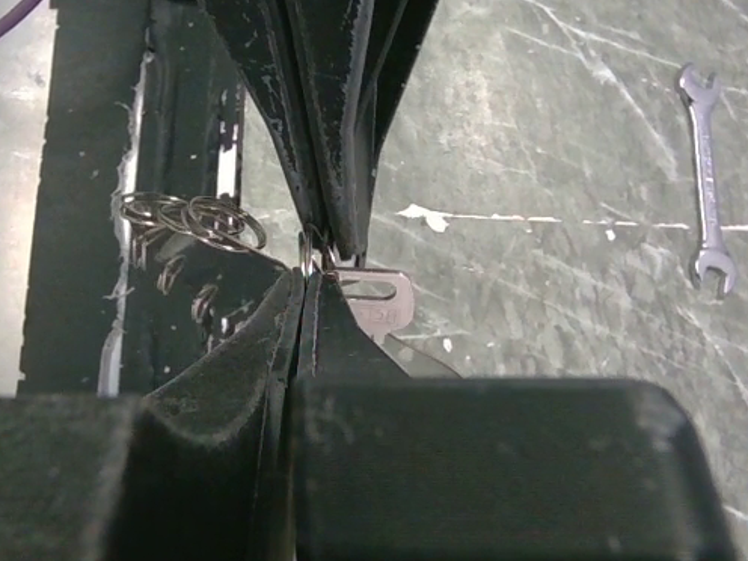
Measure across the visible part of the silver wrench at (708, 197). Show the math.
Actual size ~ 15.2 cm
Opposite edges: (699, 72), (714, 270)
Size in the image = sqrt((714 - 699)**2 + (270 - 72)**2) = 199 px
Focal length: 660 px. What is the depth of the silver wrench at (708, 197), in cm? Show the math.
Distance from the camera = focal length * actual size / size in the image = 660 * 15.2 / 199 = 50.4 cm
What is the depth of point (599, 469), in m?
0.031
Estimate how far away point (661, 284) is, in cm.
45.1
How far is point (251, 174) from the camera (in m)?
0.420
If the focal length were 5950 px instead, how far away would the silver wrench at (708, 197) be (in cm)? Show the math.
Distance from the camera = focal length * actual size / size in the image = 5950 * 15.2 / 199 = 454.5 cm
